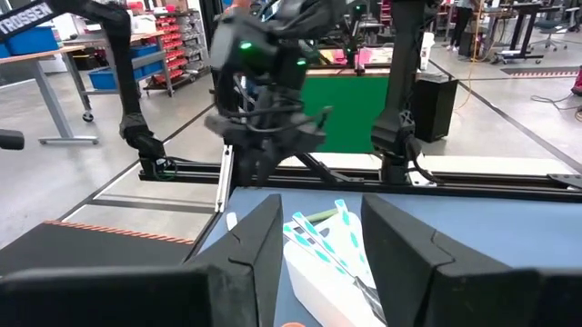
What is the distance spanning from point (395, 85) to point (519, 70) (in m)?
5.71

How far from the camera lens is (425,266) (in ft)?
0.20

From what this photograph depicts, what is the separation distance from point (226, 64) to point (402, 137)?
0.39 m

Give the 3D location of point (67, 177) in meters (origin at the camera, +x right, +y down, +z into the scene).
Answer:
(-2.035, 0.154, 2.697)

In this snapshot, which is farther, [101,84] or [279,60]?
[101,84]

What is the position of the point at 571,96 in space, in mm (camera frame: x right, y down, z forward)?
(3526, -800, 3662)

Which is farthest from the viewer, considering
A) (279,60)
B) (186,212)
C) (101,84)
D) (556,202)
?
(101,84)

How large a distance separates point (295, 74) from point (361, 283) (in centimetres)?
28.9

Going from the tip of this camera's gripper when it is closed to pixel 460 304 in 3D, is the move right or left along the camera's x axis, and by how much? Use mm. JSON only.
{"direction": "right", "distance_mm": 19}

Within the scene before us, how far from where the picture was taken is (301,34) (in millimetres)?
365

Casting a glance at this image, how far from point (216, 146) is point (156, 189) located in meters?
0.79

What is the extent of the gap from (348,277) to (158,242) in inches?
68.44

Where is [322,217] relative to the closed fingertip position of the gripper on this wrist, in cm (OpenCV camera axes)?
(5.5, 9.3, 47.5)

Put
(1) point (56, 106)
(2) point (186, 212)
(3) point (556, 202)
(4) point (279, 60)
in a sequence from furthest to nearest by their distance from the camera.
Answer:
(1) point (56, 106) → (2) point (186, 212) → (3) point (556, 202) → (4) point (279, 60)

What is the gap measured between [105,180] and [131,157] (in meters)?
0.44

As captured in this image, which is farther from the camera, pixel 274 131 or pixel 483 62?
pixel 483 62

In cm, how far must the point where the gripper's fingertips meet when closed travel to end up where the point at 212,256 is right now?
5.3

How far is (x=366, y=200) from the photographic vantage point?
3.84 inches

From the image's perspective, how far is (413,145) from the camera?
0.60m

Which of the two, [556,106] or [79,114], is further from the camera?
[79,114]

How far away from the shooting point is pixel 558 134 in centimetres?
278.3

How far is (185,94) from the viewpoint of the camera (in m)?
5.01

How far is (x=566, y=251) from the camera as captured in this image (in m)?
0.47

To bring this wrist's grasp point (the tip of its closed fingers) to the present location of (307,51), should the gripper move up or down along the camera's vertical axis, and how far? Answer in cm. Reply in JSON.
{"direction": "up", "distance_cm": 16.2}

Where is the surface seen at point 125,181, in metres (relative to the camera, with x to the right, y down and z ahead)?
(-1.449, 0.181, 2.615)

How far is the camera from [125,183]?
256.5cm

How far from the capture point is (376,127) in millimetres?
610
